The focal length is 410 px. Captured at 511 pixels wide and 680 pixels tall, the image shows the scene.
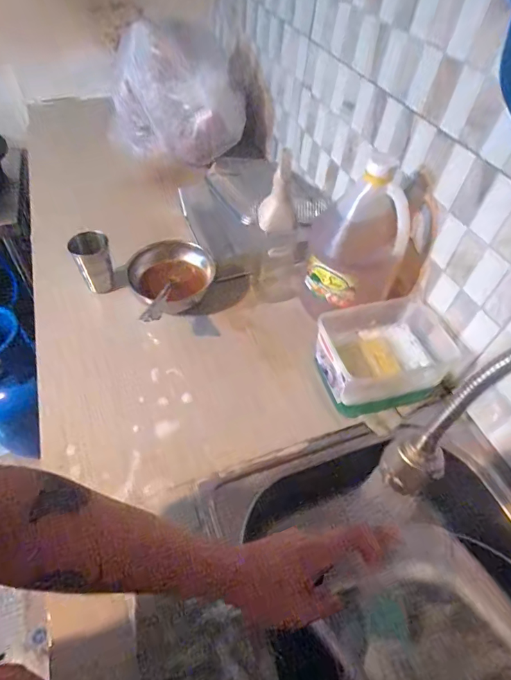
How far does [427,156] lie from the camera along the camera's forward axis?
0.56 meters

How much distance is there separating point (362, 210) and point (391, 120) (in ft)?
0.54

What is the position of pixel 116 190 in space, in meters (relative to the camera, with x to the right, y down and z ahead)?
(-0.345, -0.368, 0.974)

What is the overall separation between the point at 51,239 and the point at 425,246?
94.3cm

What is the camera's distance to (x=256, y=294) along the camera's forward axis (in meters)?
0.73

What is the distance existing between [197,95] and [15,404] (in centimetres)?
95.1

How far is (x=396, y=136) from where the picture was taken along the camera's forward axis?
59.5 cm

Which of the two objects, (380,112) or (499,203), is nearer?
(499,203)

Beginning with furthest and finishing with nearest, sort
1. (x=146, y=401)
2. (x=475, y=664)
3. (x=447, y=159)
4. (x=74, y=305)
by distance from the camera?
(x=74, y=305) > (x=146, y=401) > (x=447, y=159) > (x=475, y=664)

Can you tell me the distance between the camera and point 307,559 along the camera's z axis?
411mm

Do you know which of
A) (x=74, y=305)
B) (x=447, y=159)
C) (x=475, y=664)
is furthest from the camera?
(x=74, y=305)

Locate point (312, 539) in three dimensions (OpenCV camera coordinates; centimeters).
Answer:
(5.5, 19.3, 41.0)

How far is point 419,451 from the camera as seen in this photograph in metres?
0.39

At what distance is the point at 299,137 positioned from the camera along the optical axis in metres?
0.85

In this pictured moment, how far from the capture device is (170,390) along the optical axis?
24.42 inches

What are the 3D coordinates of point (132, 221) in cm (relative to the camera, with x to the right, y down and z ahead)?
(-31.9, -30.5, 102.4)

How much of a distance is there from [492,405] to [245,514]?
35.5 cm

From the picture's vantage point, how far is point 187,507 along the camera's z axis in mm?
519

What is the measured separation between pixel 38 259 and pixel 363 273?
37.48 inches

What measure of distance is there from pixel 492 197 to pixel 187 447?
0.50 m

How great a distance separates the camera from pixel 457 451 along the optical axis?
59.7 cm

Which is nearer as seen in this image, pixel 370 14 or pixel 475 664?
pixel 475 664

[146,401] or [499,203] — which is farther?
[146,401]
